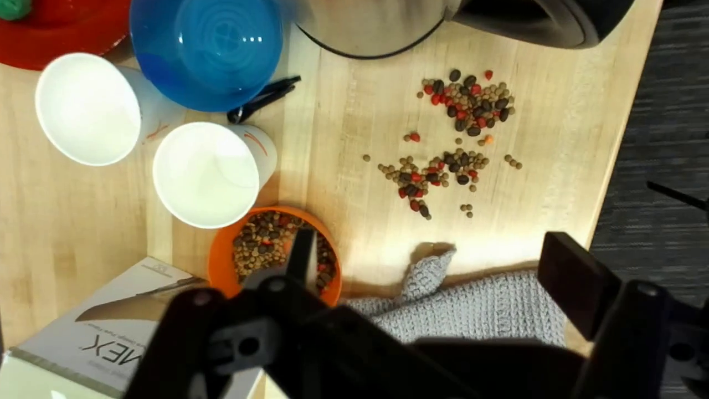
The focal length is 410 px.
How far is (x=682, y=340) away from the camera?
0.11 m

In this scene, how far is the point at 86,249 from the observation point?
41.6 cm

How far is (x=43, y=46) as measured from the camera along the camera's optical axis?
0.35m

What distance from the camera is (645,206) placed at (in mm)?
1341

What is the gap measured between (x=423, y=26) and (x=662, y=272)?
1516mm

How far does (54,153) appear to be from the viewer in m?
0.39

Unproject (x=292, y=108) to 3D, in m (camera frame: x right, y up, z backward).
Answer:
(-0.056, 0.081, -0.359)

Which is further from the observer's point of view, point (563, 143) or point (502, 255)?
point (502, 255)

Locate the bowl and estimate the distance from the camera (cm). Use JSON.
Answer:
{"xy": [219, 266], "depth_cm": 36.7}

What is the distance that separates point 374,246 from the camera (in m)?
0.39

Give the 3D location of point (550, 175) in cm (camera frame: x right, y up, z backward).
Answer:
(17.0, 2.1, -35.4)

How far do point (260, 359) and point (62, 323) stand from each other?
275 millimetres

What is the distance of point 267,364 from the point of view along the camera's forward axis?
11.3 centimetres

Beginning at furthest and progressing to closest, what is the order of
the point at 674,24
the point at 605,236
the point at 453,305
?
the point at 605,236, the point at 674,24, the point at 453,305

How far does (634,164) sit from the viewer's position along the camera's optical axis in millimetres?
1309

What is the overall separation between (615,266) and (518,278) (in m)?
1.28

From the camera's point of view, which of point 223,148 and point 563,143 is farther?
point 563,143

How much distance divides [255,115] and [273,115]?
17 mm
